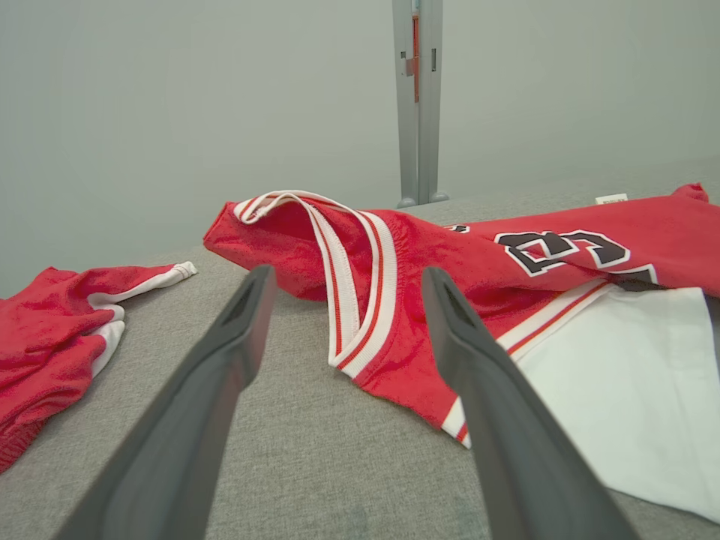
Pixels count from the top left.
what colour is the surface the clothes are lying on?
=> grey
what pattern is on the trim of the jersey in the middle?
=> white with a thin stripe
Which one is farther, camera-wise: the spot at (x=546, y=483) or the garment located at (x=479, y=278)?
=> garment located at (x=479, y=278)
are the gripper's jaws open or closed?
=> open
